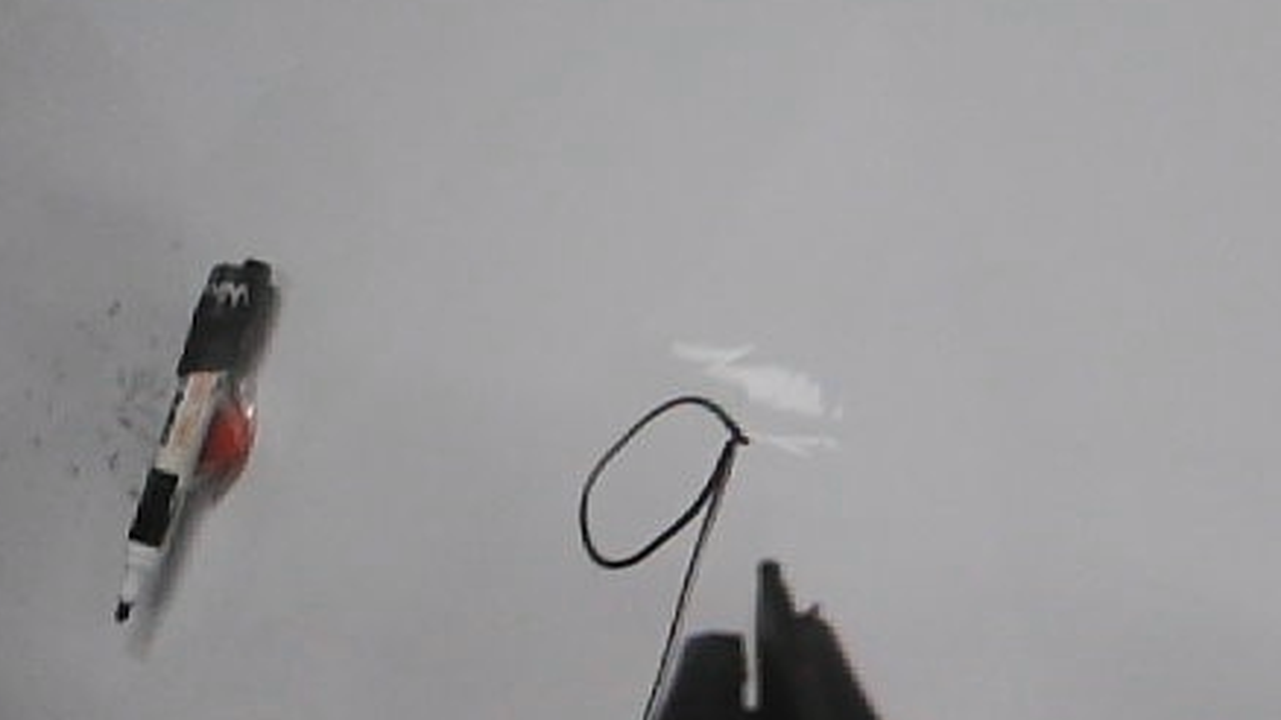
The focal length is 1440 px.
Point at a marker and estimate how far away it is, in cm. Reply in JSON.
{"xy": [238, 297], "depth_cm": 55.2}
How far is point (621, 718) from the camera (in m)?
0.47
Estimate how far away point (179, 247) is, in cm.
60.1
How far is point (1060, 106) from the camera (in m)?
0.43
